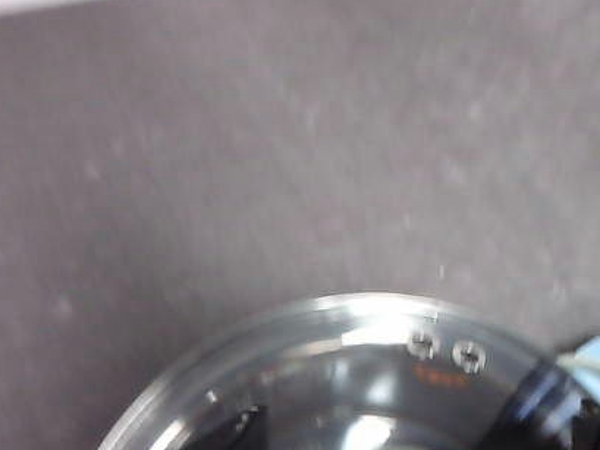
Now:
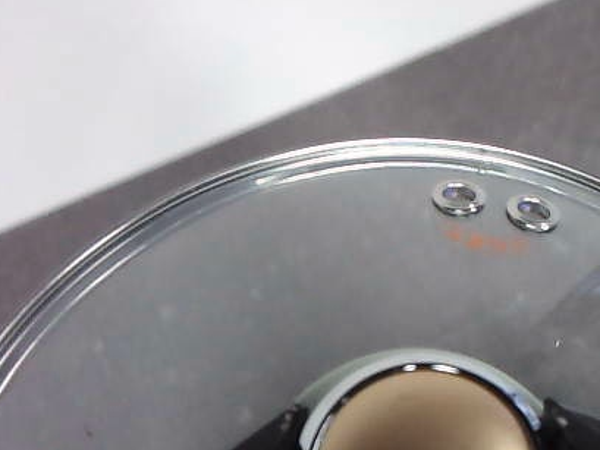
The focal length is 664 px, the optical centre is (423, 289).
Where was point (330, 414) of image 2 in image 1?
moved
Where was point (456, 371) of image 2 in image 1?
moved
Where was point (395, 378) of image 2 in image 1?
moved
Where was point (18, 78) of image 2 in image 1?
out of view
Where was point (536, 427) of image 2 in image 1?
on the gripper
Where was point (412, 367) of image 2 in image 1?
moved
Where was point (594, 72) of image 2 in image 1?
[504, 13]
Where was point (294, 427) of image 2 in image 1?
on the gripper
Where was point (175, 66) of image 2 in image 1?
out of view
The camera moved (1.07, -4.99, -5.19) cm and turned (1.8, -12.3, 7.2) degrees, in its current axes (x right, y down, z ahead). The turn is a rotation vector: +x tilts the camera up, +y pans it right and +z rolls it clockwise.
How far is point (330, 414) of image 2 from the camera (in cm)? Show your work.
Same point in image 1: it moved, so can't triangulate
Depth ≈ 10.9 cm
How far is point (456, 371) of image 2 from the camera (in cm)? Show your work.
Same point in image 1: it moved, so can't triangulate
Depth ≈ 11.2 cm
